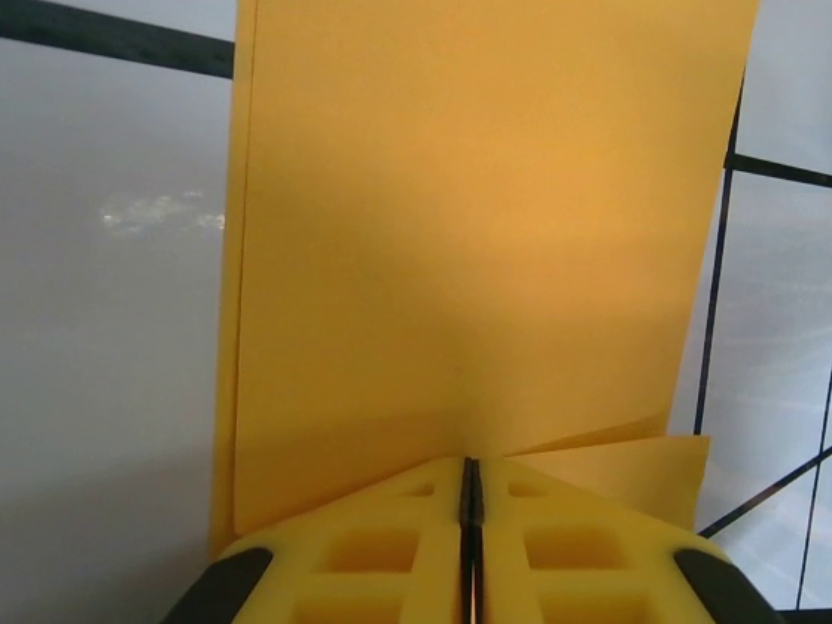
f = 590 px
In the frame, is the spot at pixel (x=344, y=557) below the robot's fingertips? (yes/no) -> yes
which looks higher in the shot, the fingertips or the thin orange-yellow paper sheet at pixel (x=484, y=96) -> the thin orange-yellow paper sheet at pixel (x=484, y=96)
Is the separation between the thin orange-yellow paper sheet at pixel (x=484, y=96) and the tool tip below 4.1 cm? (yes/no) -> no
